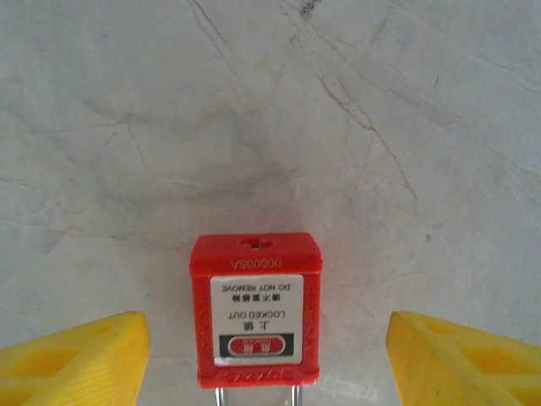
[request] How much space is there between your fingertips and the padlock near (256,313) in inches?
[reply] 0.3
